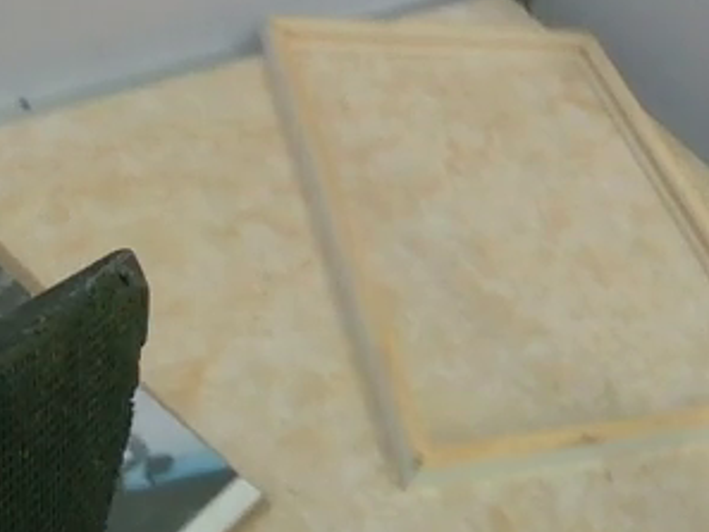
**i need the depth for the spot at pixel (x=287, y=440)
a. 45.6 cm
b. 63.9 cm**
b. 63.9 cm

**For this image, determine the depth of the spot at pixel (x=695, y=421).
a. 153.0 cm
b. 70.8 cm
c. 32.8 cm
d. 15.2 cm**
b. 70.8 cm

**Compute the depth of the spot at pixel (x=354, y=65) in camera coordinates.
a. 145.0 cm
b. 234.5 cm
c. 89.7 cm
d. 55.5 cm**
c. 89.7 cm

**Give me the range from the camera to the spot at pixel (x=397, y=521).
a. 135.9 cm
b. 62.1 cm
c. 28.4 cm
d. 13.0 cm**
b. 62.1 cm

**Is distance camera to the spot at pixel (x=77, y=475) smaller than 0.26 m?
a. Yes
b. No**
a. Yes

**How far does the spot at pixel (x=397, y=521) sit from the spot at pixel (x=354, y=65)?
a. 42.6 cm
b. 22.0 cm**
a. 42.6 cm

